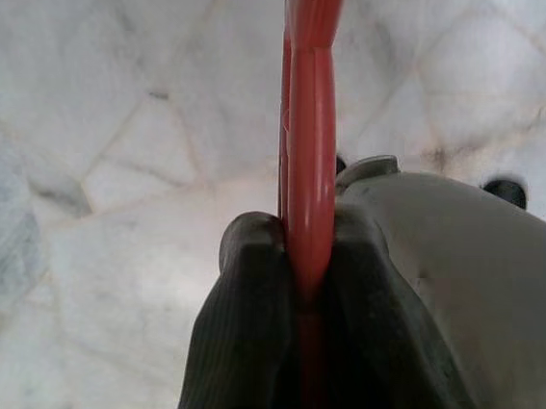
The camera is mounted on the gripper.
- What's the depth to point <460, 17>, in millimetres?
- Roughly 572mm
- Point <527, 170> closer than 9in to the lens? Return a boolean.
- False
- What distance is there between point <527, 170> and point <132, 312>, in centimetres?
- Roughly 67.6cm
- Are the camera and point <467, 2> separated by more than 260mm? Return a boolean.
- True
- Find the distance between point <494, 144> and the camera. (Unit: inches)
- Roughly 23.1in
